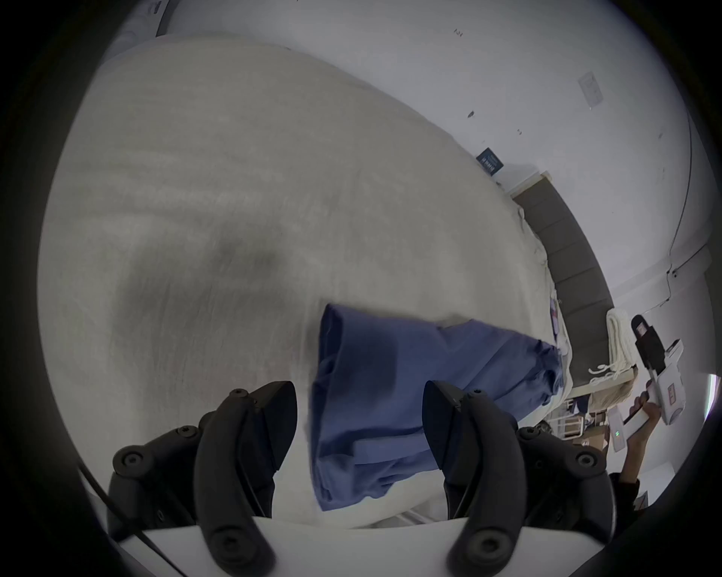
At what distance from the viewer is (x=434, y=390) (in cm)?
10.1

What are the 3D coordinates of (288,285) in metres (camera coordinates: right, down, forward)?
(-0.052, -0.002, 0.145)

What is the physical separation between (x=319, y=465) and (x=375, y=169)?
1.059ft

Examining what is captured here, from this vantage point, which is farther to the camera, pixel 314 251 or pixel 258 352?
pixel 314 251

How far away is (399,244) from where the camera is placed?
0.748 ft

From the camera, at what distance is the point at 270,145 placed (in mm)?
180

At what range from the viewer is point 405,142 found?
0.38m

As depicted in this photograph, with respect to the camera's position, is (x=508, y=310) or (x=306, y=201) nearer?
(x=306, y=201)

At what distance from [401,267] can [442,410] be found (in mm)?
151

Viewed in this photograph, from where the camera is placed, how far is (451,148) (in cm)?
63.5

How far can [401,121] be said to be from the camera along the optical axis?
453mm

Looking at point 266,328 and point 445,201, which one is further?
point 445,201

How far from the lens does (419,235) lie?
0.843ft

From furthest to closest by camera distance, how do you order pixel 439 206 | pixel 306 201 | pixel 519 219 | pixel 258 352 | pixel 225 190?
pixel 519 219
pixel 439 206
pixel 306 201
pixel 225 190
pixel 258 352

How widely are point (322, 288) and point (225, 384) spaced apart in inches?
3.76

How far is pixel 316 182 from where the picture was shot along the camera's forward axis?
195 millimetres

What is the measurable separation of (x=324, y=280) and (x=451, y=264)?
7.56 inches

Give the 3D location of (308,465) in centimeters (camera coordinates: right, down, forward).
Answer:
(-3.4, 11.5, 10.5)

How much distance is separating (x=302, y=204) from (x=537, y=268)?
36.31 inches

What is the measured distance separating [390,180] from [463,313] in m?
0.20

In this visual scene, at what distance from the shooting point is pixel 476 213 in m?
0.44

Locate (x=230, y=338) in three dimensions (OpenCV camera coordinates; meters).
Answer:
(-0.079, 0.030, 0.112)

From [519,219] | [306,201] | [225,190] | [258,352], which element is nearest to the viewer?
[258,352]
